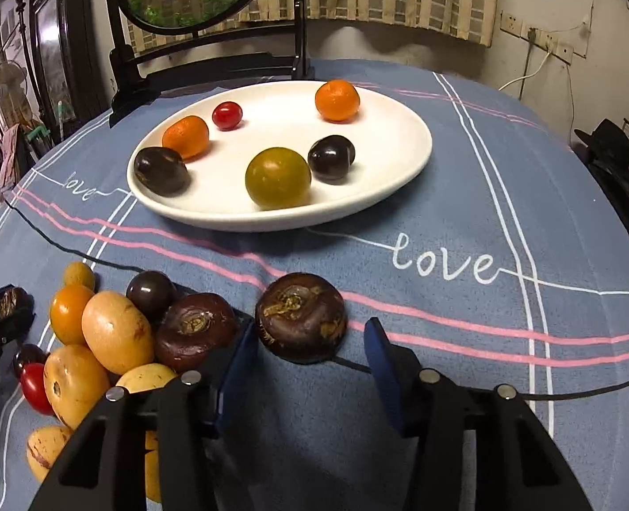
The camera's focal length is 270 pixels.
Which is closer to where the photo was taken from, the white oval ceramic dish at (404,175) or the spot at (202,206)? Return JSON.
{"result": "white oval ceramic dish at (404,175)"}
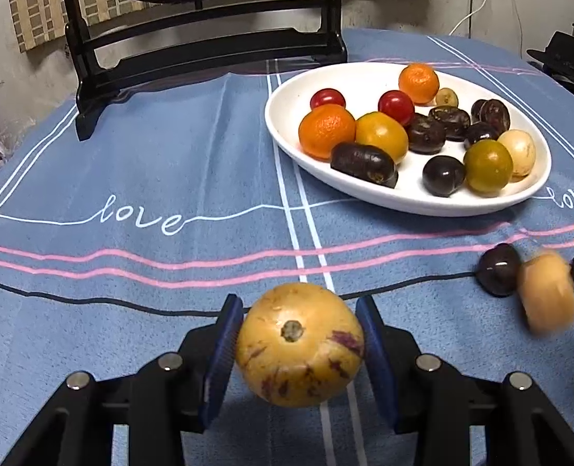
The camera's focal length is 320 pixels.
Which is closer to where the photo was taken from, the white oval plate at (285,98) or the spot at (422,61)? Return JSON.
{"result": "white oval plate at (285,98)"}
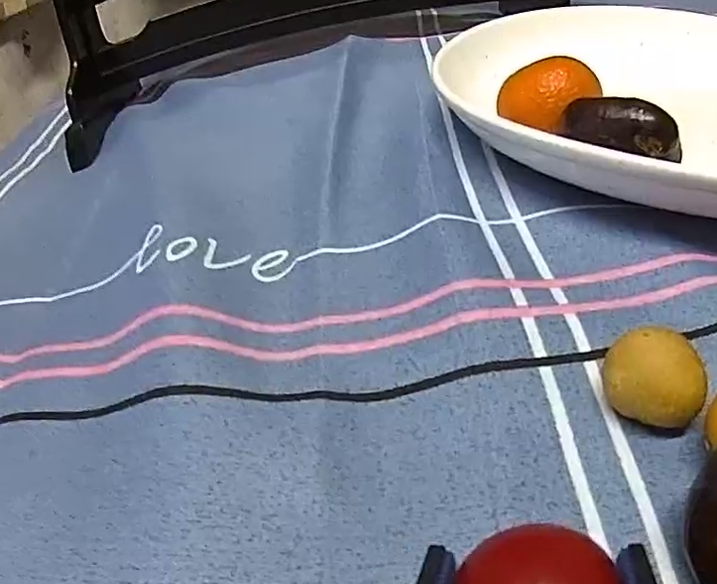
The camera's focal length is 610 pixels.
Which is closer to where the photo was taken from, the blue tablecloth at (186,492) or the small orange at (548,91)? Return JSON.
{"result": "blue tablecloth"}
